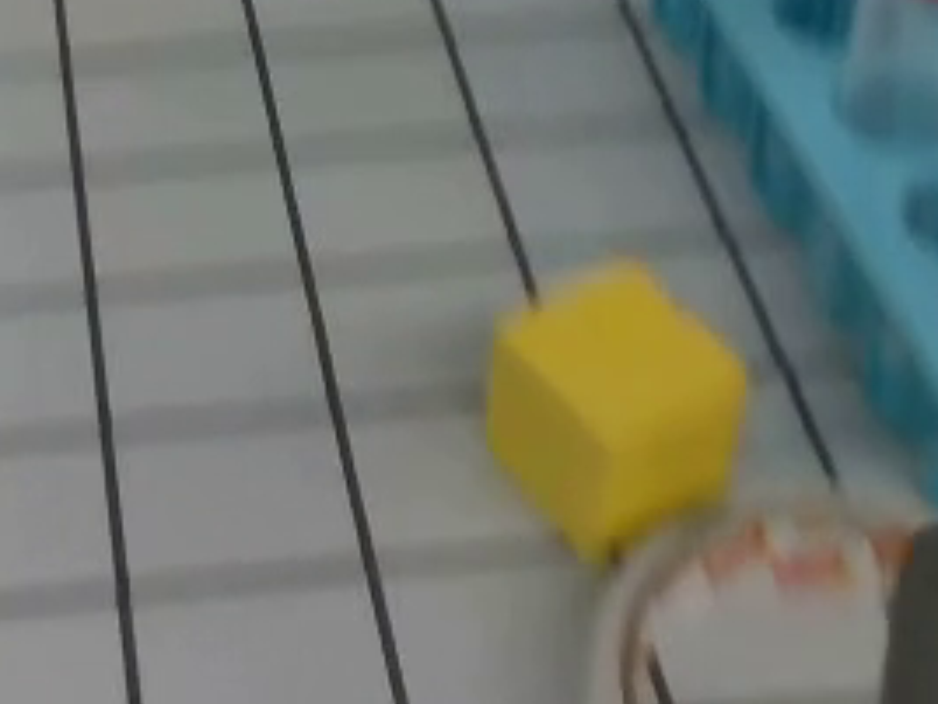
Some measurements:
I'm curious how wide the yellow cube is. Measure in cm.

5.2 cm.

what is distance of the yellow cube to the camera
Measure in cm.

41.5 cm.

